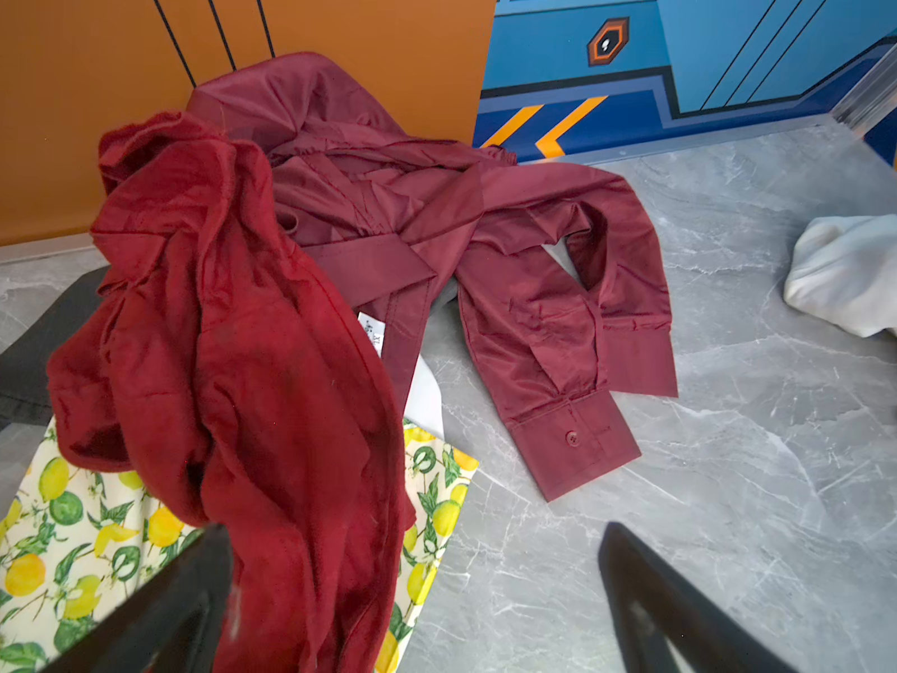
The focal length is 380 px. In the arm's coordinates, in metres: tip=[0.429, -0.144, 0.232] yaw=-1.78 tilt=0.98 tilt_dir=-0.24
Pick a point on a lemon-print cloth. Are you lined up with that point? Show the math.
Lemon-print cloth: at (84, 538)
Spot straight below the gripper: (406, 553)
Gap right in the picture ≈ -0.208 m
Gap up in the picture ≈ 0.010 m
Picture right, in the arm's axes = (cos(yaw), sin(yaw)) = (cos(-1.78), sin(-1.78)) = (-0.208, -0.978)
Picture up, in the arm's axes = (-sin(yaw), cos(yaw)) = (0.978, -0.208)
Move = gap right × picture right + gap up × picture up = -0.208 × (-0.208, -0.978) + 0.010 × (0.978, -0.208) = (0.053, 0.201) m
New position = tip + move = (0.429, -0.144) + (0.053, 0.201) = (0.482, 0.057) m
Distance to move = √(0.053² + 0.201²) = 0.208 m
Lined up (within 0.02 m)? 0.208 ≥ 0.02, so no
